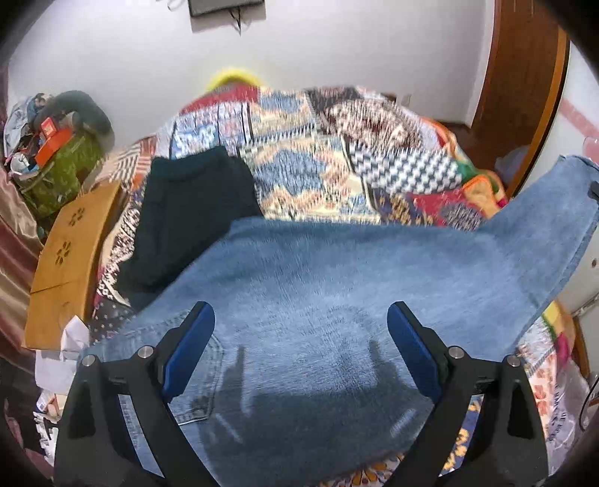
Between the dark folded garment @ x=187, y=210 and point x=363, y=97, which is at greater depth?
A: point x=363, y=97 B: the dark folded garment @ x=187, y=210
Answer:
A
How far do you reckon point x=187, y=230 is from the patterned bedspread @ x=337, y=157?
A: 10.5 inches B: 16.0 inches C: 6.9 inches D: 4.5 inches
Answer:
A
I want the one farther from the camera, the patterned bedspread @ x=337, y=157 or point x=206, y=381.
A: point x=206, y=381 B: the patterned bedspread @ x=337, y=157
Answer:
B
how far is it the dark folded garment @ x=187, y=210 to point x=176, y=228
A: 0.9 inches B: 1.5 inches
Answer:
B
